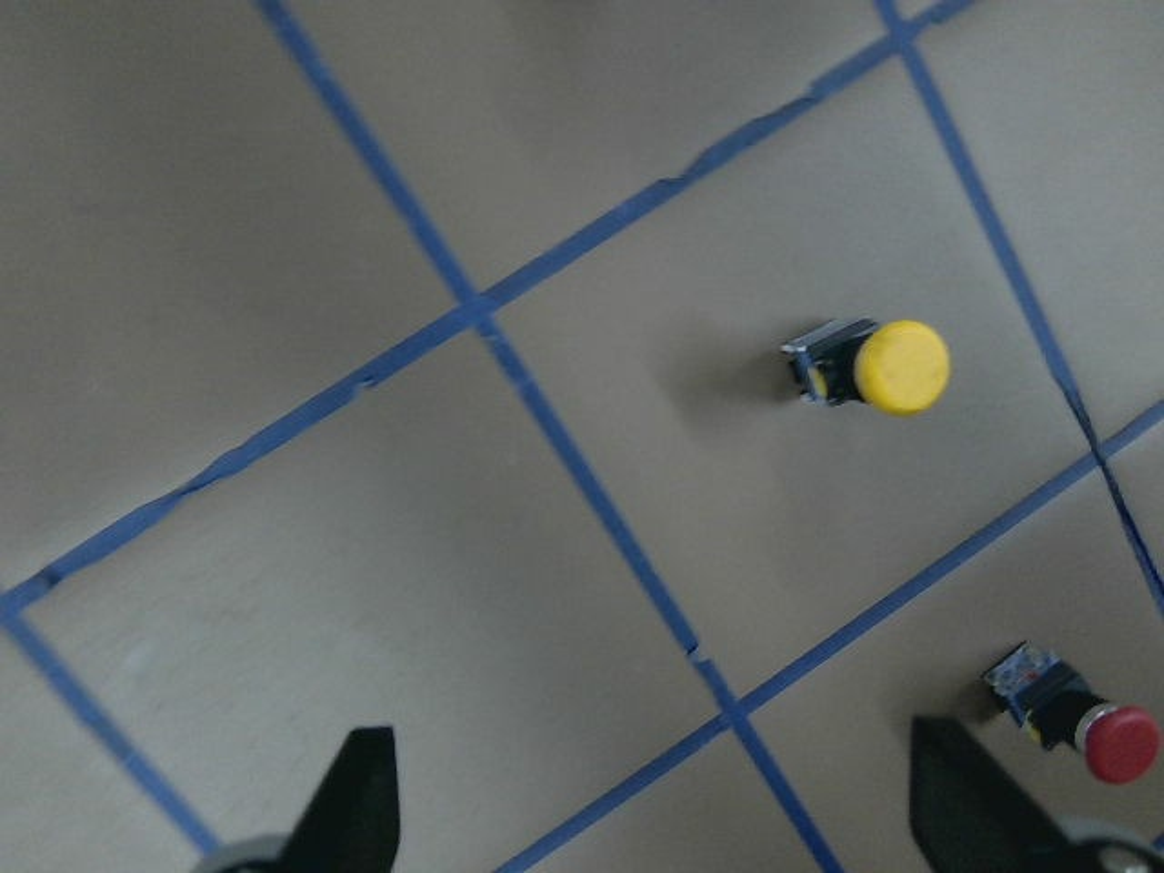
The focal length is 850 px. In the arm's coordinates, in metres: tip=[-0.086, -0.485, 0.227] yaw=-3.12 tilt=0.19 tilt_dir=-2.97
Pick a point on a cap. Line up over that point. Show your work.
Cap: pixel (1121, 741)
Going straight down, the gripper lands at: (516, 522)
Gap right in the picture ≈ 0.268 m
Gap up in the picture ≈ -0.106 m
Picture right, in the arm's axes = (cos(yaw), sin(yaw)) = (cos(-3.12), sin(-3.12)) = (-1.000, -0.022)
Picture up, in the arm's axes = (-sin(yaw), cos(yaw)) = (0.022, -1.000)
Move = gap right · picture right + gap up · picture up = 0.268 · (-1.000, -0.022) + (-0.106) · (0.022, -1.000) = (-0.270, 0.100) m
New position = tip + move = (-0.086, -0.485) + (-0.270, 0.100) = (-0.356, -0.385) m
Length of the move = √((-0.270)² + 0.100²) = 0.288 m
Lined up before the move (within 0.02 m)? 0.288 ≥ 0.02, so no
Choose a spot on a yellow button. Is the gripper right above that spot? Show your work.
Yellow button: pixel (903, 362)
Going straight down, the gripper lands at: (516, 522)
Gap right in the picture ≈ 0.146 m
Gap up in the picture ≈ 0.070 m
Picture right, in the arm's axes = (cos(yaw), sin(yaw)) = (cos(-3.12), sin(-3.12)) = (-1.000, -0.022)
Picture up, in the arm's axes = (-sin(yaw), cos(yaw)) = (0.022, -1.000)
Move = gap right · picture right + gap up · picture up = 0.146 · (-1.000, -0.022) + 0.070 · (0.022, -1.000) = (-0.144, -0.073) m
New position = tip + move = (-0.086, -0.485) + (-0.144, -0.073) = (-0.230, -0.558) m
Length of the move = √((-0.144)² + (-0.073)²) = 0.161 m
Lined up (within 0.02 m)? 0.161 ≥ 0.02, so no
